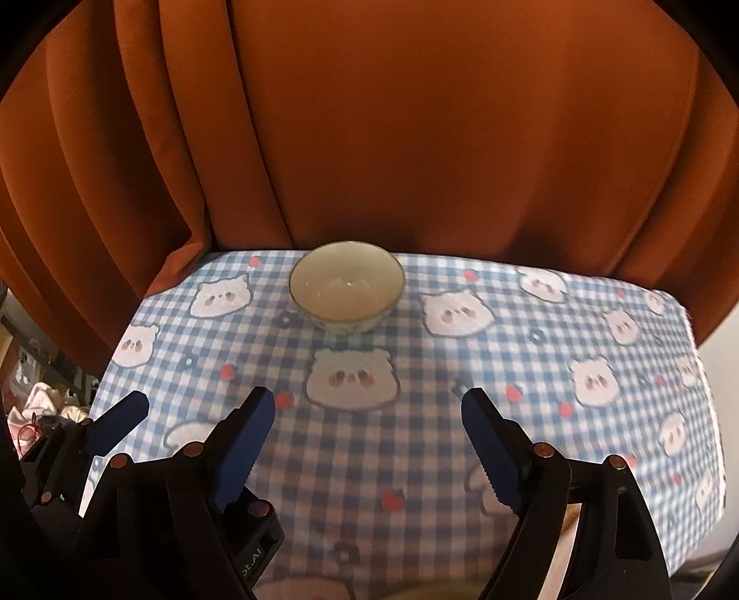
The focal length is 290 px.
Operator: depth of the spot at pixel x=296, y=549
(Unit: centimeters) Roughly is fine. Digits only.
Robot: 19
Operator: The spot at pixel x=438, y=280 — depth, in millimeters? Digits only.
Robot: 409
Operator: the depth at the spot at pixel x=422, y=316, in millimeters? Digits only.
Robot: 367
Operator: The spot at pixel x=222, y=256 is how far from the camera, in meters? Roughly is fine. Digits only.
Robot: 0.44
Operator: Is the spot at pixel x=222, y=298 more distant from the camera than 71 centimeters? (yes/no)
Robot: no
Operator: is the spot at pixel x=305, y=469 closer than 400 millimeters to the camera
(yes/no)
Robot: yes
